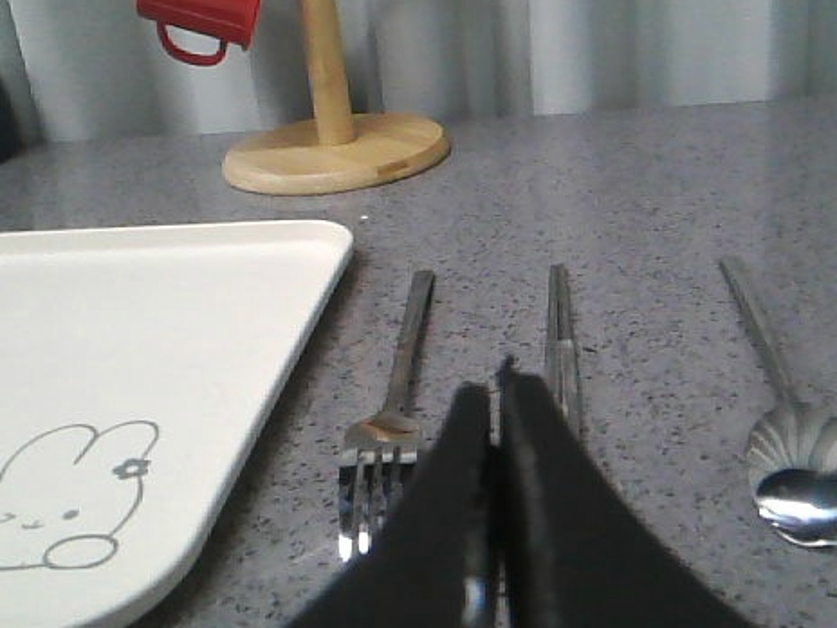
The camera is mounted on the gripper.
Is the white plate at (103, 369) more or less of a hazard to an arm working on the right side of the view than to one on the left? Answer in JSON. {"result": "less"}
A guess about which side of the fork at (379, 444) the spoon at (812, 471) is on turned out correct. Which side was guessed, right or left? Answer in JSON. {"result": "right"}
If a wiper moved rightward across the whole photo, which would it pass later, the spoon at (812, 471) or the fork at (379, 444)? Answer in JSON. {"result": "the spoon"}
